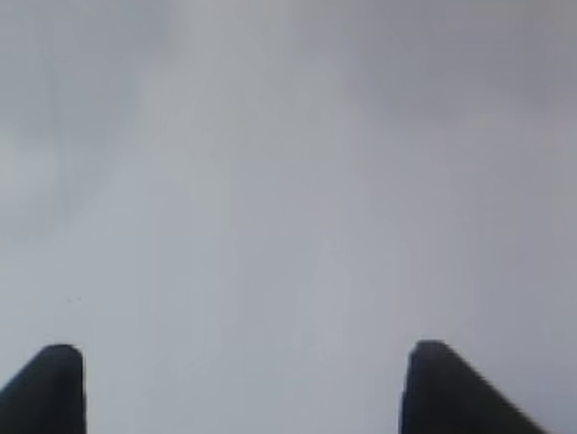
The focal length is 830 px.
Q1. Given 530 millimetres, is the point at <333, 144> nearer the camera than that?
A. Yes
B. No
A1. A

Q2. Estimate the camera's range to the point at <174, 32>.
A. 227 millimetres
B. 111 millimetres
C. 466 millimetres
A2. A

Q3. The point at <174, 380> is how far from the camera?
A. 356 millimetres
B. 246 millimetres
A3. B

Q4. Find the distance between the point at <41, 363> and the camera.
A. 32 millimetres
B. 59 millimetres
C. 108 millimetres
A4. C

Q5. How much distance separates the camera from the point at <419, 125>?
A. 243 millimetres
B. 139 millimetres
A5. A

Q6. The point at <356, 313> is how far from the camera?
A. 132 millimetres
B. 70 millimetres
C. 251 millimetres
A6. C

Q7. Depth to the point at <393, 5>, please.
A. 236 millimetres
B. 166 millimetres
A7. A

